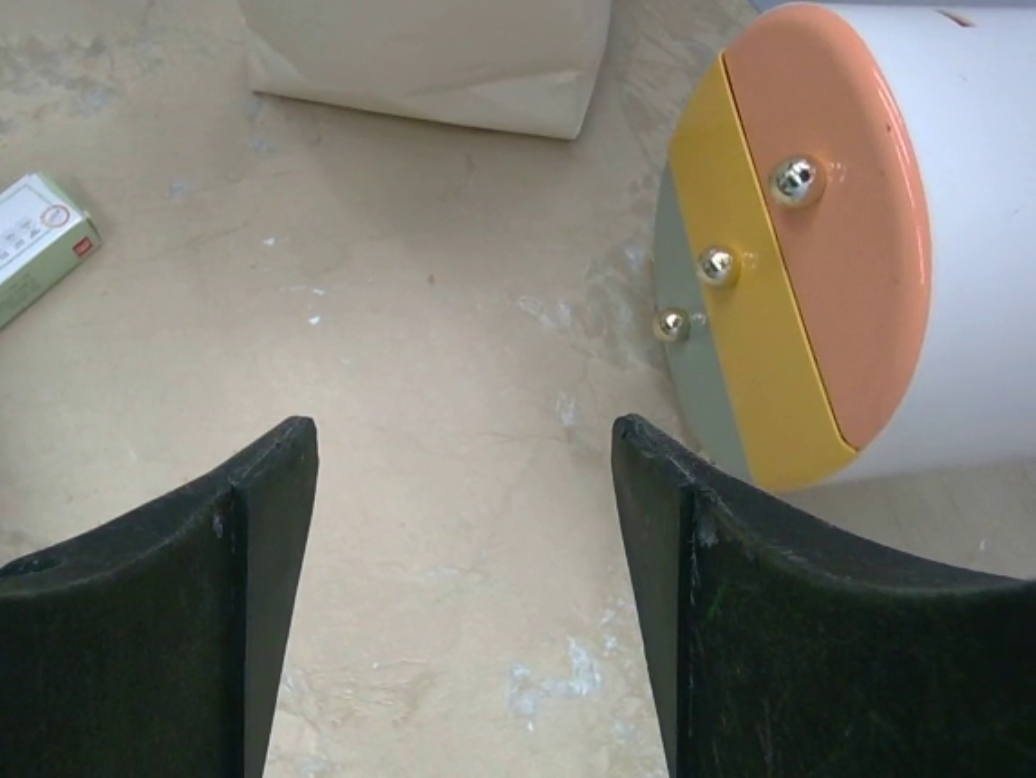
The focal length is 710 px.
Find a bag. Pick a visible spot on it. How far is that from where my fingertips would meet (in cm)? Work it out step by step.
Where the fingertips would meet: at (464, 429), depth: about 15.0 cm
Bag: at (454, 17), depth: about 45.2 cm
Ahead = object depth - fingertip depth = 45.2 - 15.0 = 30.2 cm
Right of the fingertips: about -0.8 cm
Down from the fingertips: about -23.1 cm
Total distance = sqrt(ahead^2 + right^2 + down^2) = sqrt(30.2^2 + (-0.8)^2 + (-23.1)^2) = 38.0 cm
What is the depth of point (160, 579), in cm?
7.5
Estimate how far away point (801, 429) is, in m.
0.322
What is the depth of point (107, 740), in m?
0.069
